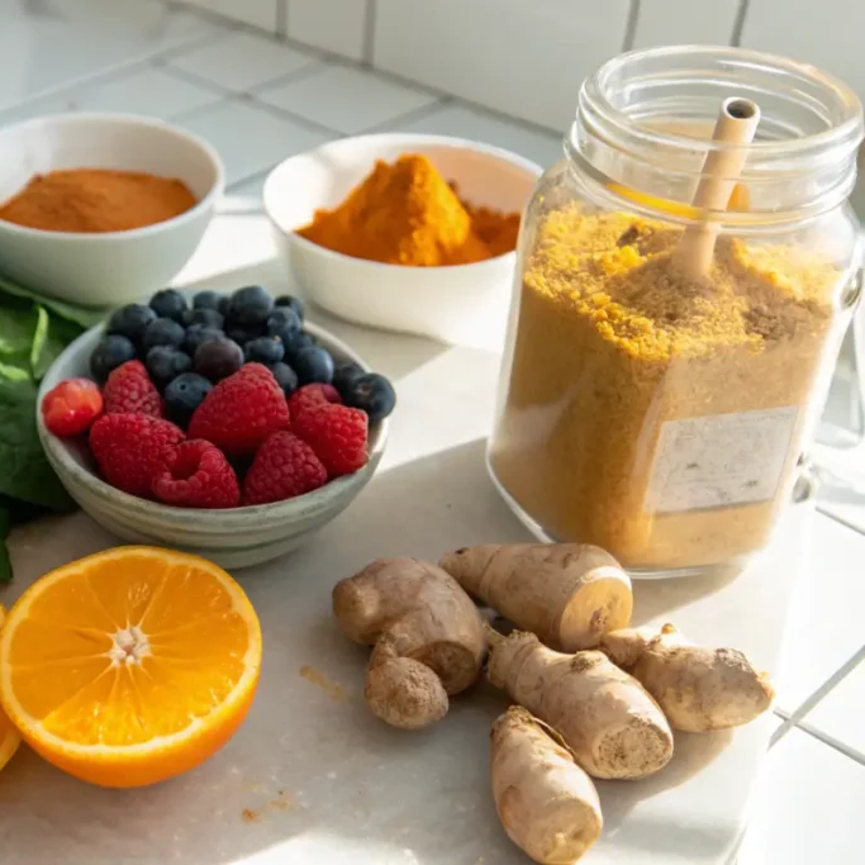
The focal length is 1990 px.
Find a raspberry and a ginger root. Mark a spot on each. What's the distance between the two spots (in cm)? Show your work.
Raspberry: pixel (241, 412), depth ≈ 58.1 cm
Ginger root: pixel (547, 589), depth ≈ 56.0 cm
Difference in the image plane ≈ 9.9 cm
Depth difference = 58.1 - 56.0 = 2.1 cm
Distance = sqrt(difference in the image plane^2 + depth difference^2) = sqrt(9.9^2 + 2.1^2) = 10.1 cm
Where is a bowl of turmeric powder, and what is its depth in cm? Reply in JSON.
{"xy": [407, 232], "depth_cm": 67.8}
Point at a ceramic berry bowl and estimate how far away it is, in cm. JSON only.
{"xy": [213, 424], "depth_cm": 58.4}
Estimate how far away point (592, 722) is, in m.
0.524
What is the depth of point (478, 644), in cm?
55.8
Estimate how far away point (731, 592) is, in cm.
59.2
